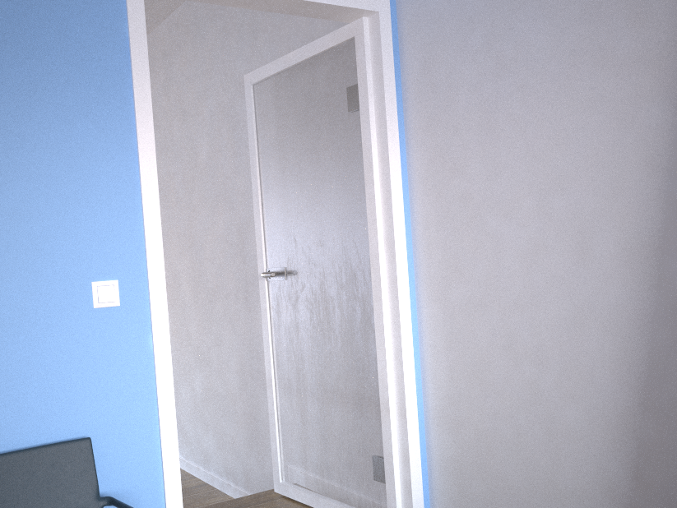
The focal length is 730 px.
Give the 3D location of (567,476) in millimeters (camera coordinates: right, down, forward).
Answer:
(721, 702, 2282)

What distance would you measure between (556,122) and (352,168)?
0.95 m

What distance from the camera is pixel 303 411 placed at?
3358 millimetres

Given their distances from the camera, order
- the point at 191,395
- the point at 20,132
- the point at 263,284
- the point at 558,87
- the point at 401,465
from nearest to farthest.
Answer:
the point at 20,132 < the point at 558,87 < the point at 401,465 < the point at 263,284 < the point at 191,395

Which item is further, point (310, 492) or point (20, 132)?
point (310, 492)

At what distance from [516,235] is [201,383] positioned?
2.95m

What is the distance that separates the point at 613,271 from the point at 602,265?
0.13 feet

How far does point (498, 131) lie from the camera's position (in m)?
2.46

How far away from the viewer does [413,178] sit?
9.32 feet

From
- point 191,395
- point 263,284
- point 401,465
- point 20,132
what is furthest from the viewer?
point 191,395

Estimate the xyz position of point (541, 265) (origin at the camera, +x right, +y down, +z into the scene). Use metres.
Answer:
(0.65, 0.04, 2.33)

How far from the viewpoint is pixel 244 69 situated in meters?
3.99

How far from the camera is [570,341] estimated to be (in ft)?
7.37

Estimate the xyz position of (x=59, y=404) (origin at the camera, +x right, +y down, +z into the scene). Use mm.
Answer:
(-820, 444, 2116)

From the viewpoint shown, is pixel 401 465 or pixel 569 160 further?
pixel 401 465

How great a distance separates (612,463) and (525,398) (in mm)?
359

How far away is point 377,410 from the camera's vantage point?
115 inches

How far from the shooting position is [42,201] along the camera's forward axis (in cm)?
212

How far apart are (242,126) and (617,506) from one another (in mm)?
2763

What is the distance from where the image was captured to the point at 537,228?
7.66 ft

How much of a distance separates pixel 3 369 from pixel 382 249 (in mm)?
1434

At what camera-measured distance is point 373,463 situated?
296 cm

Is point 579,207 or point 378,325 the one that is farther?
point 378,325
